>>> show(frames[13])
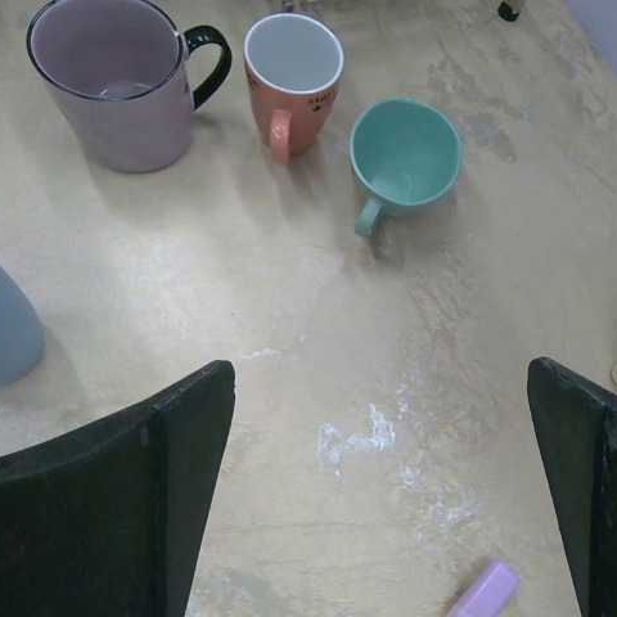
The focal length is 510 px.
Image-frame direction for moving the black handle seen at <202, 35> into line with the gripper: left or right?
right
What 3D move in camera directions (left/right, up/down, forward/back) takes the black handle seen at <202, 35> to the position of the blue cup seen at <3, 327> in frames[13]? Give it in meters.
0.074 metres to the left, 0.198 metres down, 0.083 metres back
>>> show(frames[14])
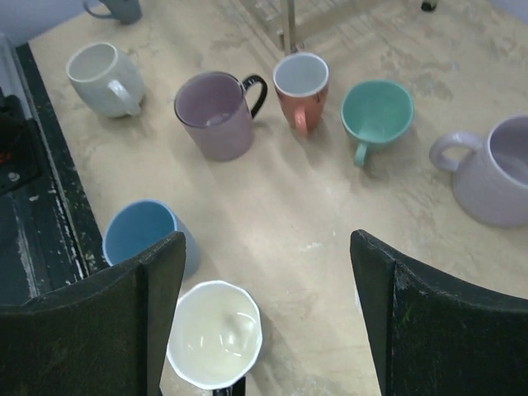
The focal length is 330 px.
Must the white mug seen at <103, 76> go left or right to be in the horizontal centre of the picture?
right
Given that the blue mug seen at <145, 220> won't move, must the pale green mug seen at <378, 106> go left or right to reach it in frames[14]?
left
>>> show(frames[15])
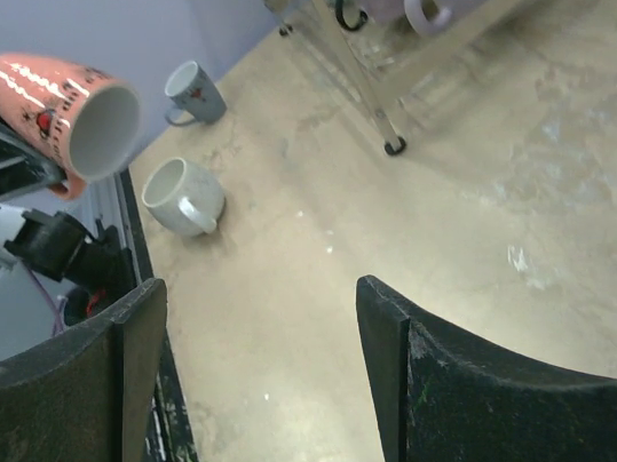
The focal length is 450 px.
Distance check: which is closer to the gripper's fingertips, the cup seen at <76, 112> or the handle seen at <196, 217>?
the cup
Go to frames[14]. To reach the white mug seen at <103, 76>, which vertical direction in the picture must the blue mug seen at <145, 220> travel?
up
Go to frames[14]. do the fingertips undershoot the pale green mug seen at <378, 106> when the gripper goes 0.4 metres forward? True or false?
false
